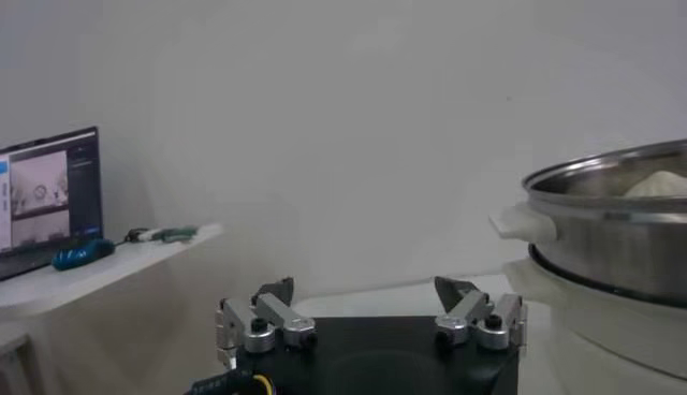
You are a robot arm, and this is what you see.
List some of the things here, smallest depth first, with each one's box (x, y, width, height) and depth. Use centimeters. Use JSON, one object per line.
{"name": "metal steamer pot", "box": [491, 140, 196, 168], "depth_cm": 26.8}
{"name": "blue computer mouse", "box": [52, 239, 64, 31], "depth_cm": 49.6}
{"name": "laptop", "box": [0, 127, 103, 153], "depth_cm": 69.5}

